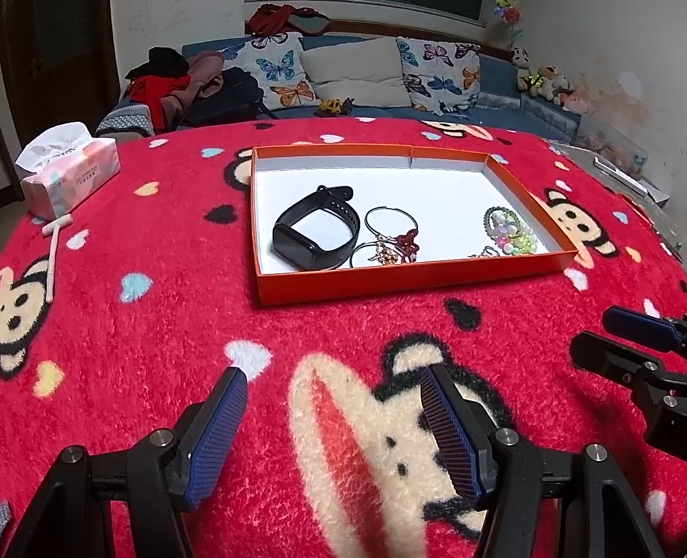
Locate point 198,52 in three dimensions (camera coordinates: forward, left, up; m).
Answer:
(1.342, 0.761, 1.221)

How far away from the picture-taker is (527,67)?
1.875 meters

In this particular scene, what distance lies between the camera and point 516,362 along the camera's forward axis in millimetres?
211

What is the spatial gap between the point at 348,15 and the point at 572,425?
2.716 meters

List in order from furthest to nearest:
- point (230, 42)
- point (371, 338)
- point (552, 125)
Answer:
point (552, 125) → point (230, 42) → point (371, 338)

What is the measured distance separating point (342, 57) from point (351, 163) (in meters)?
1.579

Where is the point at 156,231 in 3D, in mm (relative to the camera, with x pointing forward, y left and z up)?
(276, 176, 46)

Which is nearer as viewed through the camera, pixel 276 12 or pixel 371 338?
pixel 371 338

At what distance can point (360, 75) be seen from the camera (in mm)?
1601

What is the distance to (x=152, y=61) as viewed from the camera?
1.073 meters

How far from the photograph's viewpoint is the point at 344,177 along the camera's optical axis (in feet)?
1.162

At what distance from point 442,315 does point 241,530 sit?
0.194 m

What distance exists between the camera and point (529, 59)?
186.0cm

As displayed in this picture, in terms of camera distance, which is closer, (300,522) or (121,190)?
(300,522)

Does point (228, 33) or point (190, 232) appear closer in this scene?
point (190, 232)

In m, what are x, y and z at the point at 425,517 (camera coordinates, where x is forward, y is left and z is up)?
(0.138, -0.044, -0.125)

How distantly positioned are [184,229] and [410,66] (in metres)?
1.866

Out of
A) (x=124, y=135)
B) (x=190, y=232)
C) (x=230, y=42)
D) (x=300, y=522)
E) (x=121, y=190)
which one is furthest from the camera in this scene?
(x=230, y=42)

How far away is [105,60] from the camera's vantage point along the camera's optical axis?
1.244m

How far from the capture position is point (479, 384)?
196 mm

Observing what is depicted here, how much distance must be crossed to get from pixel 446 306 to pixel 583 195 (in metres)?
0.384

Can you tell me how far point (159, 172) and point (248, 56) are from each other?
57.16 inches

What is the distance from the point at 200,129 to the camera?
457 millimetres
